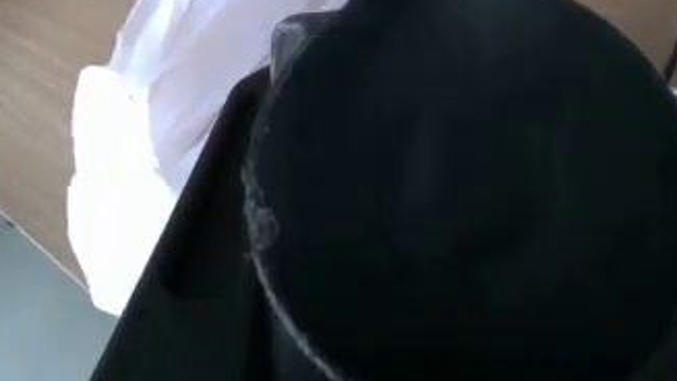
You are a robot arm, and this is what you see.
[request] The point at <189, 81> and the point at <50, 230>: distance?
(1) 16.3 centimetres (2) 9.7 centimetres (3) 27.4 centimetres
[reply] 1
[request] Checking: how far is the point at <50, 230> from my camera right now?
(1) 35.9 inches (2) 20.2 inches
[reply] 2
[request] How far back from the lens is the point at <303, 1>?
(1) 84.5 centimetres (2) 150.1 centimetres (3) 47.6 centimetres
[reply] 3
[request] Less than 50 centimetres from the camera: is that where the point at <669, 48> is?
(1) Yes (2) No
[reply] 1
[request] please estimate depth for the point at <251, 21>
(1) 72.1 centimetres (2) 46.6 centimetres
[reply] 2
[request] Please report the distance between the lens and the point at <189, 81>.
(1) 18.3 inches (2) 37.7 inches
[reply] 1
